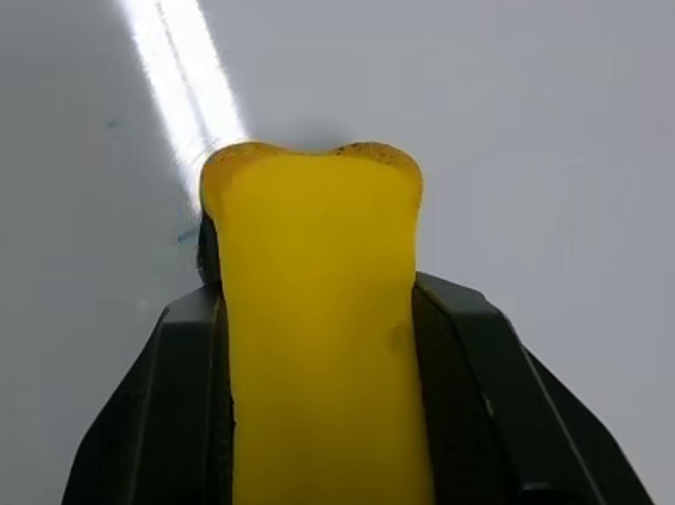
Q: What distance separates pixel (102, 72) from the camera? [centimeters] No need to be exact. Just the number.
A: 11
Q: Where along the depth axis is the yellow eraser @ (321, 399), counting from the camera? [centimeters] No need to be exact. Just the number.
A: 8
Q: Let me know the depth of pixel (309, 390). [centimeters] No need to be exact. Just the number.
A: 9
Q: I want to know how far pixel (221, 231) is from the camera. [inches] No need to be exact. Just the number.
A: 4
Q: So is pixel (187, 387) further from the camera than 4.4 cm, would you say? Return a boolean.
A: True
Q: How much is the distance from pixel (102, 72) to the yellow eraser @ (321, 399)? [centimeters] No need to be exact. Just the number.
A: 7
